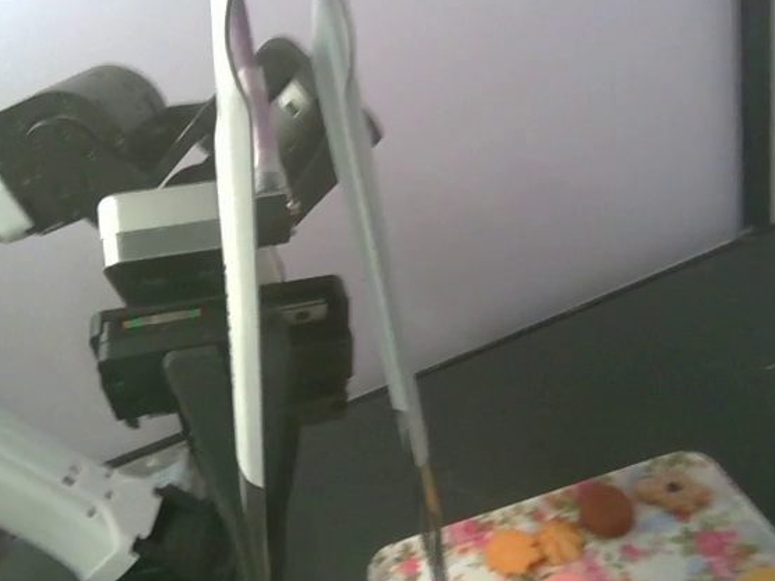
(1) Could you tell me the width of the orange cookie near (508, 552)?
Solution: 4.5 centimeters
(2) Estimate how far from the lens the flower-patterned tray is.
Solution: 44.3 centimeters
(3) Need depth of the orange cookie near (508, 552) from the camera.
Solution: 48.2 centimeters
